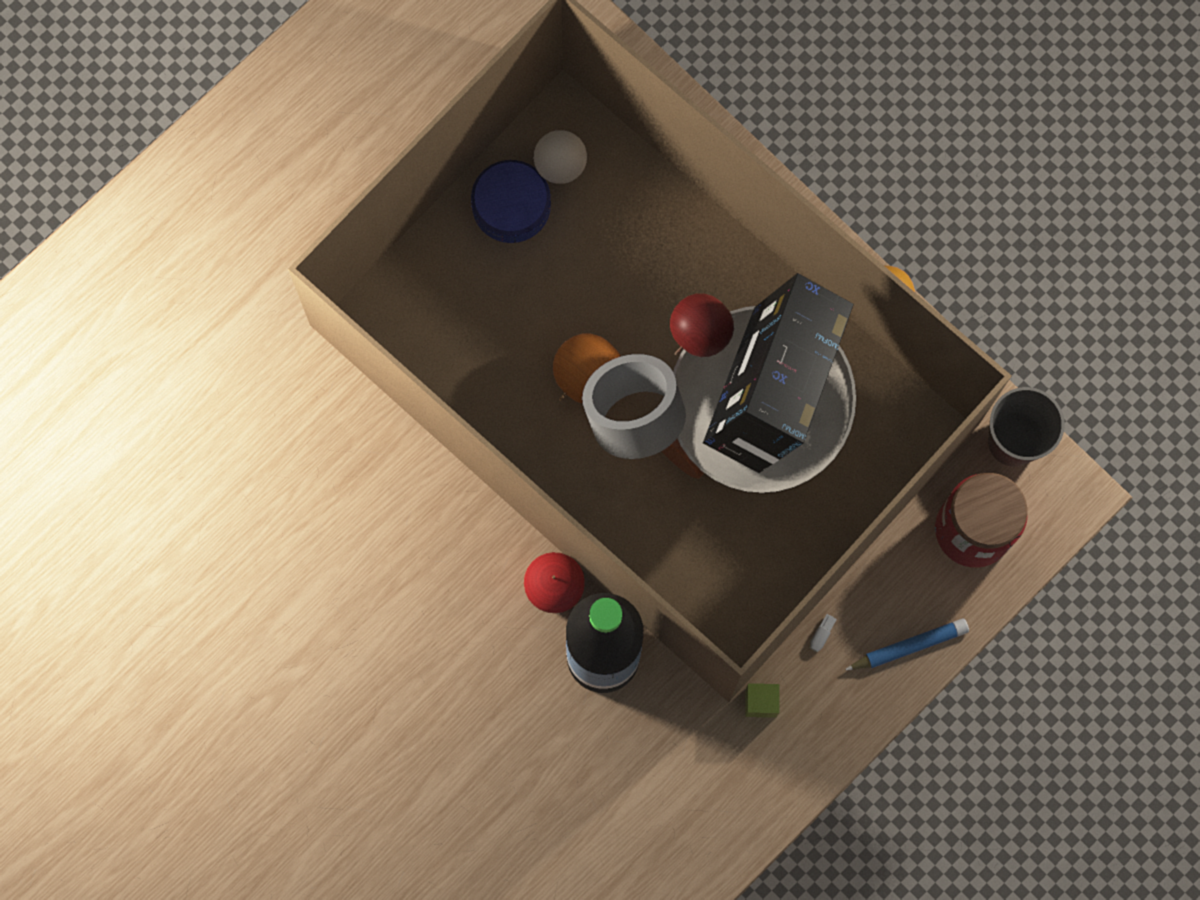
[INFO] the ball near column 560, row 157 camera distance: 2.79 meters
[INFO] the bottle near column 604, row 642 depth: 2.53 meters
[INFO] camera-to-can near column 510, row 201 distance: 2.82 meters
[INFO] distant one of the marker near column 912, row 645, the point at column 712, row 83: the point at column 712, row 83
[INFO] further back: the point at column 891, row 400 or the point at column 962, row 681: the point at column 962, row 681
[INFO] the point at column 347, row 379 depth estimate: 2.82 meters
